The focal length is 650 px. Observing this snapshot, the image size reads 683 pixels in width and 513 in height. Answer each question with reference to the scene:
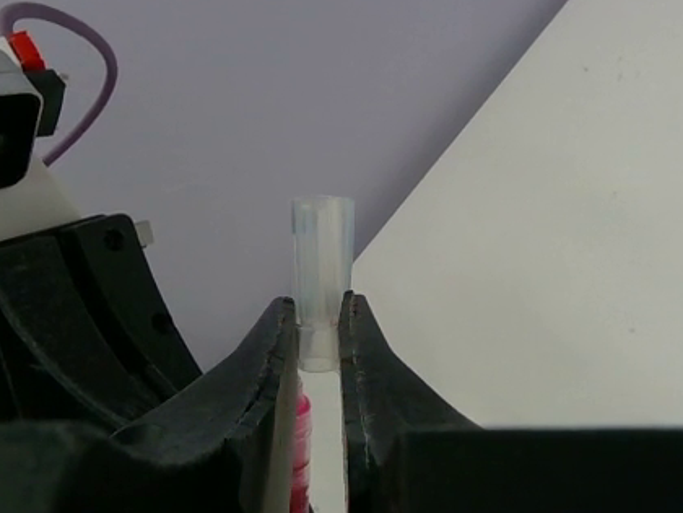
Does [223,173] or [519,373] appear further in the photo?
[223,173]

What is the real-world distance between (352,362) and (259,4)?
24.93 inches

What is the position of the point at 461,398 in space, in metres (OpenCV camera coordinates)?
(0.088, 0.104, 0.478)

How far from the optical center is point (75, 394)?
184mm

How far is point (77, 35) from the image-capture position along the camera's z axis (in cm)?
63.1

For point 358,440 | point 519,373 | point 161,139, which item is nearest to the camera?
point 358,440

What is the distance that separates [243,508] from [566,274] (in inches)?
17.26

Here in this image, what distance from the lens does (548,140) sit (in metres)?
0.58

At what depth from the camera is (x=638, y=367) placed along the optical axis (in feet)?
1.24

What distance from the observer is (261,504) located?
81mm

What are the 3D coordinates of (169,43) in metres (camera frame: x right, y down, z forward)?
(-0.178, -0.221, 0.655)

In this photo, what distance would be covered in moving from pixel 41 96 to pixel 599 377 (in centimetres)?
34.2

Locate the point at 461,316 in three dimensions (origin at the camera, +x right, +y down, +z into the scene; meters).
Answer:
(0.099, 0.049, 0.535)

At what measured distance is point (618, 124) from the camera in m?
0.52

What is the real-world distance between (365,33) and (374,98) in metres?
0.07

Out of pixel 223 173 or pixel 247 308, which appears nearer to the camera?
pixel 223 173

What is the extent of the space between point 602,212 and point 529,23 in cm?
36.2

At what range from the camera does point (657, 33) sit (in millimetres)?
553

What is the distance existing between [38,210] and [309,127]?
0.53 m

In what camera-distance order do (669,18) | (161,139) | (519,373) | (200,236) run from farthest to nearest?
1. (200,236)
2. (161,139)
3. (669,18)
4. (519,373)

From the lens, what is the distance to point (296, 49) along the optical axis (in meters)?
0.69

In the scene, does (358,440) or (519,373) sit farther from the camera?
(519,373)

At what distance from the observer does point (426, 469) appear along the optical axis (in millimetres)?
36
